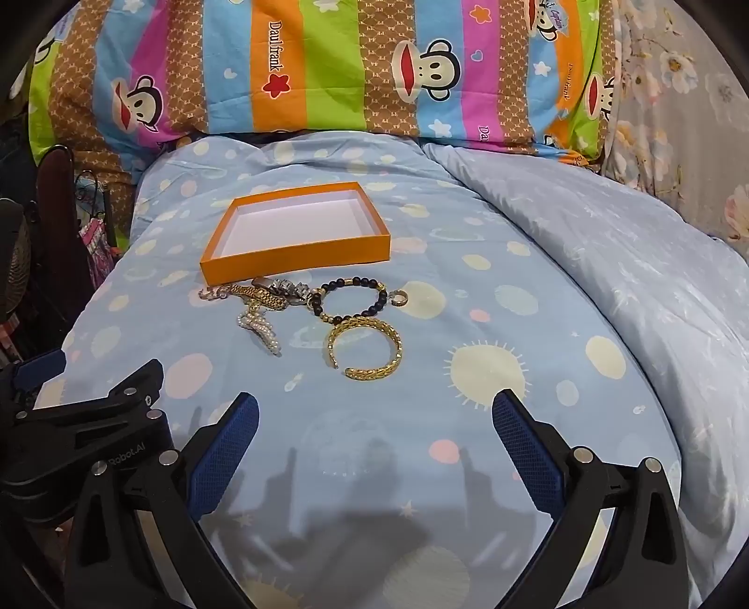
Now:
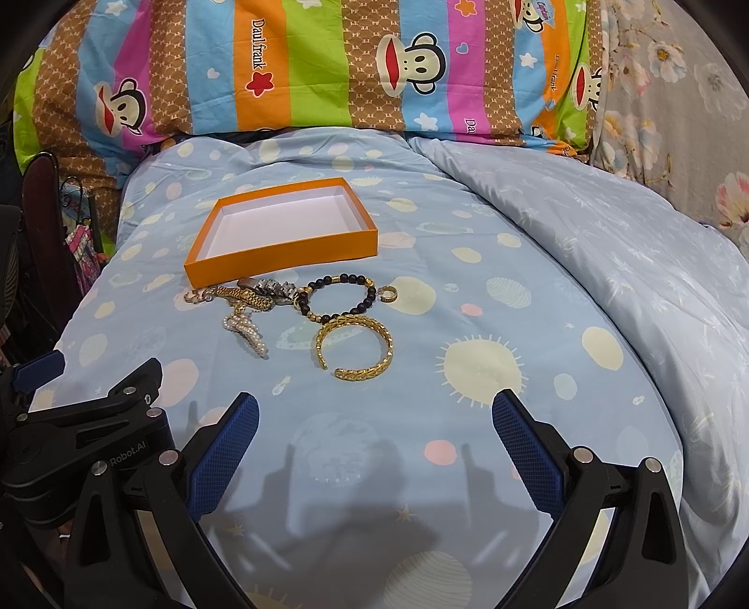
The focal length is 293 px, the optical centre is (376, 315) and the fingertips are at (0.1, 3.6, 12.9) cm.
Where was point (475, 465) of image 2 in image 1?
[474, 469]
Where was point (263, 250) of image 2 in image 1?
[278, 251]
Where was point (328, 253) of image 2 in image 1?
[342, 256]
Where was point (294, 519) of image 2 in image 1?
[296, 522]
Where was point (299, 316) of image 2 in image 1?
[312, 317]
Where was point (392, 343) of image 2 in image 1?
[401, 345]
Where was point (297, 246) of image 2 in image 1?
[311, 248]
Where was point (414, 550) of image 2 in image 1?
[416, 545]
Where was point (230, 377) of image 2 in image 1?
[243, 373]
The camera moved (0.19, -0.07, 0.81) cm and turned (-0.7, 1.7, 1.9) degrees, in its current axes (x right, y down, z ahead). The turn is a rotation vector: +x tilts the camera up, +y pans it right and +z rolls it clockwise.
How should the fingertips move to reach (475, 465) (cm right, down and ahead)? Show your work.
Same point in image 1: (474, 469)
Lens distortion: too large to triangulate
Depth ~ 15.3 cm
Right of the camera ~ 6.0 cm
Down from the camera ~ 9.1 cm
From the fingertips = (right, down, depth) - fingertips = (6.0, 9.1, 15.3) - (0.1, 3.6, 12.9) = (5.9, 5.5, 2.4) cm
Between the fingers? no
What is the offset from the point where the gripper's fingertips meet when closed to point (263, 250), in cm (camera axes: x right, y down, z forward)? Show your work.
Same point in image 1: (278, 251)
Lens distortion: small
Corrected for the turn = (278, 251) rotated by (0.7, -1.7, -1.9) degrees = (266, 250)
Parallax in x = 266 - 263 = 3 px, too small to triangulate
Depth ~ 27.1 cm
Right of the camera ~ -11.3 cm
Down from the camera ~ -6.5 cm
From the fingertips = (right, down, depth) - fingertips = (-11.3, -6.5, 27.1) - (0.1, 3.6, 12.9) = (-11.4, -10.1, 14.2) cm
Between the fingers? no
